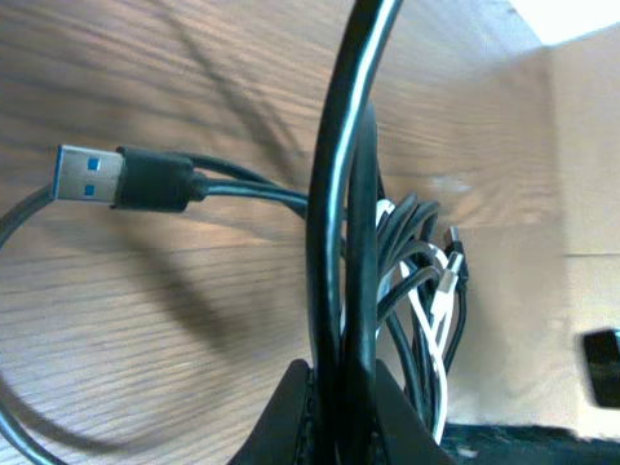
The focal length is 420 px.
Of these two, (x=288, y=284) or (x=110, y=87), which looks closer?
(x=110, y=87)

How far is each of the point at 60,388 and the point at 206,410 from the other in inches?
2.62

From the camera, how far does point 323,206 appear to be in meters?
0.066

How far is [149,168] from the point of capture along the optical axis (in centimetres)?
13.9

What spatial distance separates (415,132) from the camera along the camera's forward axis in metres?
0.373

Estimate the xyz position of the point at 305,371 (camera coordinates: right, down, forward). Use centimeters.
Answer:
(-0.1, 2.8, 8.4)

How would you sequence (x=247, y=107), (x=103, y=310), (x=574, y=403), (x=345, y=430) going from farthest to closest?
1. (x=574, y=403)
2. (x=247, y=107)
3. (x=103, y=310)
4. (x=345, y=430)

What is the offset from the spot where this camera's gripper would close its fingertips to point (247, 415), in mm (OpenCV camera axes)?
(-38, 61, 125)

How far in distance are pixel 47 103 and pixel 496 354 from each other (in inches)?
19.61

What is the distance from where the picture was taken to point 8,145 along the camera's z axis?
153mm

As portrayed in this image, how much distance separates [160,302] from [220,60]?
127 mm

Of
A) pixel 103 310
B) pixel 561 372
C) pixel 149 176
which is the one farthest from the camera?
pixel 561 372

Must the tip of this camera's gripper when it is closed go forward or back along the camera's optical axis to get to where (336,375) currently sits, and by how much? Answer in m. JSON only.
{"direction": "back", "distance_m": 0.021}

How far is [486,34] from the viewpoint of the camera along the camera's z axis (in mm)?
533

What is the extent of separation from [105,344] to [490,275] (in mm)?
433

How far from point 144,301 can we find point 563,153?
2.693ft

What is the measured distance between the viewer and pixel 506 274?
1.739 feet

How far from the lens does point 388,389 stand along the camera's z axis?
0.249 feet

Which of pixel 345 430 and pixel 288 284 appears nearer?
pixel 345 430

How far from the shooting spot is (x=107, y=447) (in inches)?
6.69

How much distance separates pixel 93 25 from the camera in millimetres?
177

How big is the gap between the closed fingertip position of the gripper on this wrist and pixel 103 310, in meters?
0.117

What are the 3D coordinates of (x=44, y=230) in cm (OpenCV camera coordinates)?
(-9.7, -0.1, 15.9)

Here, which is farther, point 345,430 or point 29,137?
point 29,137

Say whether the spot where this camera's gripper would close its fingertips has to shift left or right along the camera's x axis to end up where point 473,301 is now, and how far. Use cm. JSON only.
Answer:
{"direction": "right", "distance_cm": 17.3}

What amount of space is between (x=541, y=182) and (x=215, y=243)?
26.23 inches

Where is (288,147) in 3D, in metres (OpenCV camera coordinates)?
(-0.012, -0.051, 0.254)
